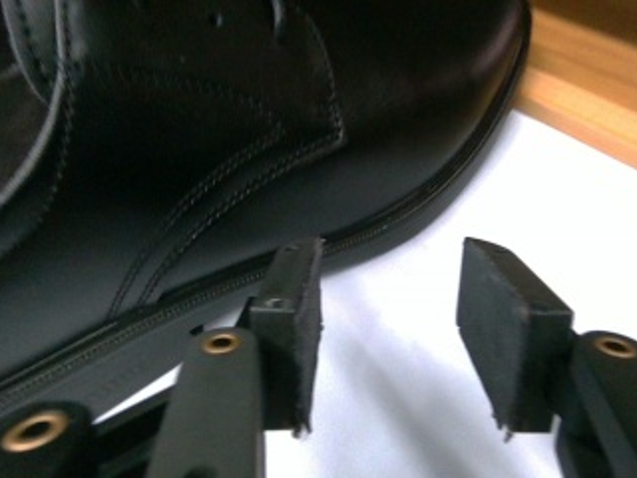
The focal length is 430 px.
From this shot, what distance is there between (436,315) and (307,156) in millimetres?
71

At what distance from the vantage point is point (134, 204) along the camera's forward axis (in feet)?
0.381

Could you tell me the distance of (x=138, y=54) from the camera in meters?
0.103

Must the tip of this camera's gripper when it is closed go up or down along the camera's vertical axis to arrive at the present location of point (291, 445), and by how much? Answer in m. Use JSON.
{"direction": "down", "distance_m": 0.056}

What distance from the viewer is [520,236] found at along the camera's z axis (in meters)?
0.161

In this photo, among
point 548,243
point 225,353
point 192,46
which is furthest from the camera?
point 548,243

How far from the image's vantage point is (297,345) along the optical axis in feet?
0.237

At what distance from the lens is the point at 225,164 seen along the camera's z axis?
12.5 centimetres

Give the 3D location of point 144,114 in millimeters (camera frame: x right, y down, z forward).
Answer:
(-42, -30, 107)

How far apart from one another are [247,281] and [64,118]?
0.062 metres

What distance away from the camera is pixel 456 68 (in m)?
0.158

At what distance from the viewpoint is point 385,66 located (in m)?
0.141

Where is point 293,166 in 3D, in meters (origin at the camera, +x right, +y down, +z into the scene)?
(-0.007, -0.022, 0.133)

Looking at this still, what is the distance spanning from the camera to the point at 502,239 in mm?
162

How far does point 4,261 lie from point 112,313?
0.027 metres

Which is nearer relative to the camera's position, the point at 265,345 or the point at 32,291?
the point at 265,345

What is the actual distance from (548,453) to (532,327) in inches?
2.79

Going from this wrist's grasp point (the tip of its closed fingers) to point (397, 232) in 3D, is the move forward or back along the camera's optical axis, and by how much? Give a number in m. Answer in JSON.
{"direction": "forward", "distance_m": 0.051}

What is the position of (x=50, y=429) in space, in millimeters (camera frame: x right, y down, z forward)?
(-33, 23, 55)

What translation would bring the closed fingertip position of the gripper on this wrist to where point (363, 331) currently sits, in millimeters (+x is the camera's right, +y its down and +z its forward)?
(-1, 24, 40)

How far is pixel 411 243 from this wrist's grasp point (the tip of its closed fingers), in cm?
6.0

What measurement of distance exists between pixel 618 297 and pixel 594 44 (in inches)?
5.72

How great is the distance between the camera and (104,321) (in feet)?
0.363

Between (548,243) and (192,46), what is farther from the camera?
(548,243)

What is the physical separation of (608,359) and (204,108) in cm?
10.4

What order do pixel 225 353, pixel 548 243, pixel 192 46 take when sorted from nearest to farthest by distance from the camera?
pixel 225 353
pixel 192 46
pixel 548 243

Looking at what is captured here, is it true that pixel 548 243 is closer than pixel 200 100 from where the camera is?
No
